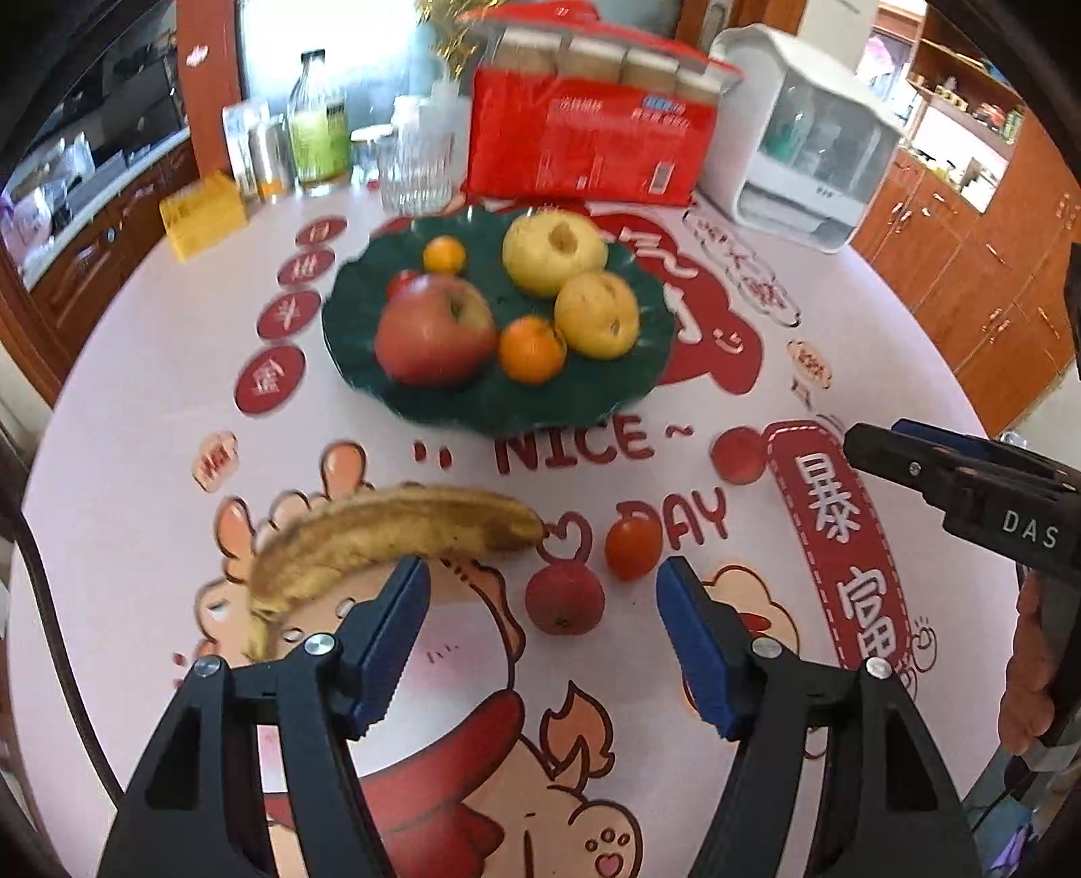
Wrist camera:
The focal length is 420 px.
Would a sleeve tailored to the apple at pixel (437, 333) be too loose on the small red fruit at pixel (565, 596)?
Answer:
yes
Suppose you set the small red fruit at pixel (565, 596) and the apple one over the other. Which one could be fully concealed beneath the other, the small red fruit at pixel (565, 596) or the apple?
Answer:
the small red fruit
